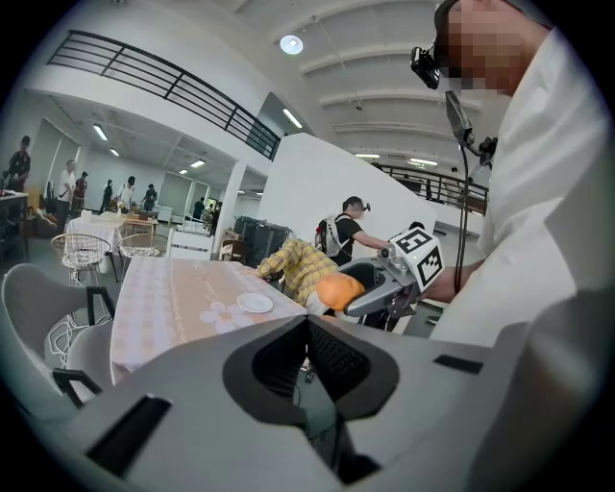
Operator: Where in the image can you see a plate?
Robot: x=255, y=303
